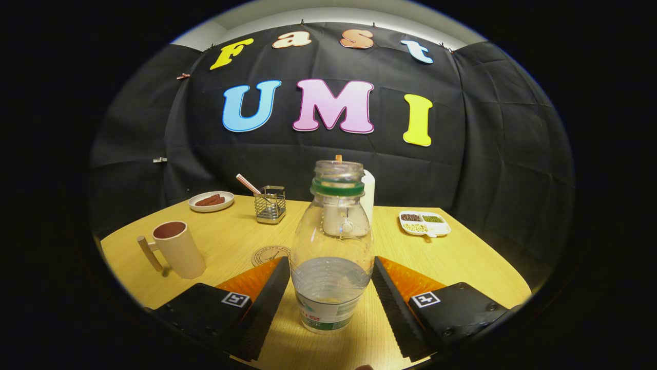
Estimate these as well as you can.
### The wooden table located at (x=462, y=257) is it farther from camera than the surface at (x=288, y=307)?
yep

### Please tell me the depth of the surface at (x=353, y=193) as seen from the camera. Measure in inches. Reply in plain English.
About 3.9 inches.

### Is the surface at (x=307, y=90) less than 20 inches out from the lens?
nope

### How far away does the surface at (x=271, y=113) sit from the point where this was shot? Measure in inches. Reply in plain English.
That's 24.8 inches.

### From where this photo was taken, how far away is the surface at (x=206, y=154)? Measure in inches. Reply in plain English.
27.3 inches or so.

